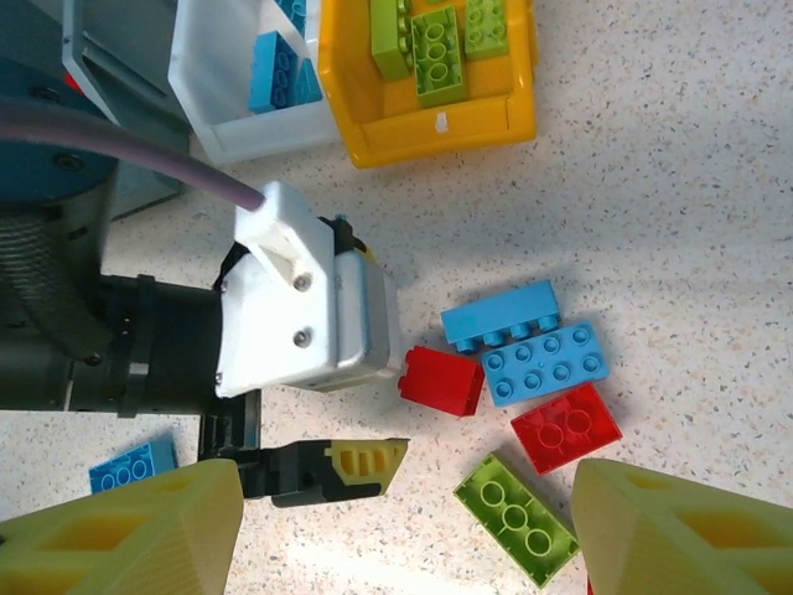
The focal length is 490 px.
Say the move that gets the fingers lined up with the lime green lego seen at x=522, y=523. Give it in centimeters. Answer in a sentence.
Centering the claw on the lime green lego seen at x=522, y=523 means moving it 6.4 cm to the right and 14.6 cm down.
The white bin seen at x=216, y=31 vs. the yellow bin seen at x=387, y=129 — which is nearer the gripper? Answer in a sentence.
The jaws are nearer to one of the white bin seen at x=216, y=31 and the yellow bin seen at x=387, y=129, namely the yellow bin.
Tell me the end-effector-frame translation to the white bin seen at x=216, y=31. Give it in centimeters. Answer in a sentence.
It's 14.4 cm to the left, 9.6 cm up and 35.6 cm forward.
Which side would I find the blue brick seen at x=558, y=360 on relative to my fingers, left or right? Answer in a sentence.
Measured against the claw, the blue brick seen at x=558, y=360 lies right.
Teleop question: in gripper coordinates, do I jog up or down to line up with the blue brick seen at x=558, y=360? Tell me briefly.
The gripper should go down.
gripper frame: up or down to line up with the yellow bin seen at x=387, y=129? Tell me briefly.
Move the gripper up.
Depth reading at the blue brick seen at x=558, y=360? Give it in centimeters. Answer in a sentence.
Relative to the camera, the blue brick seen at x=558, y=360 sits at a depth of 26.5 cm.
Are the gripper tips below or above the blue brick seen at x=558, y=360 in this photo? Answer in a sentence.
In the photo, the gripper tips are below the blue brick seen at x=558, y=360.
